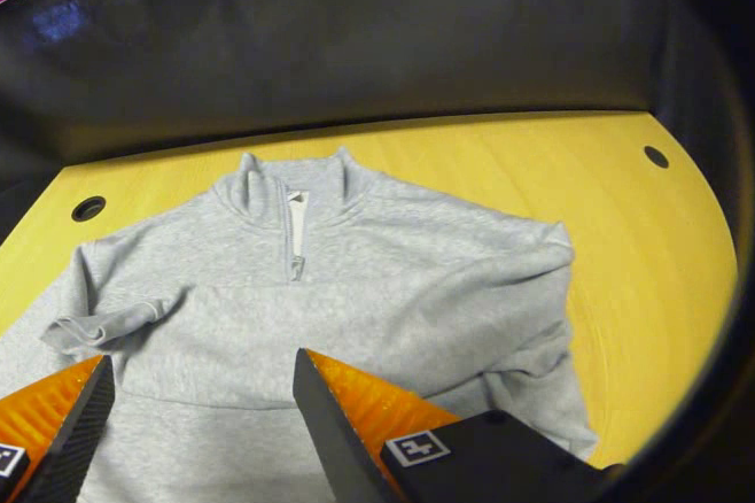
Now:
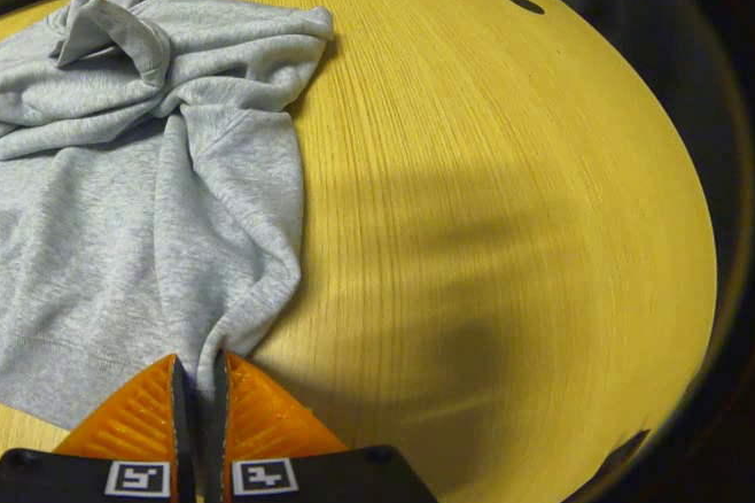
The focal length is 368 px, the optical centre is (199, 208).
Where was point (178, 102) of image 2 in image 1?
[516, 377]
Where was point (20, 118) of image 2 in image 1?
hidden
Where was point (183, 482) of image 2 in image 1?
on the gripper
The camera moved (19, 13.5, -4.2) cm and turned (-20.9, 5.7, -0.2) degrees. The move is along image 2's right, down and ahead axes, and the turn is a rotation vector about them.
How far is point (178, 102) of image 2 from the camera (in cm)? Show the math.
Match in image 1: (516, 377)
Lens distortion: too large to triangulate
Estimated depth ≈ 22.9 cm
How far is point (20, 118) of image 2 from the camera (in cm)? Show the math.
Match in image 1: hidden, so can't triangulate
Estimated depth ≈ 24.0 cm
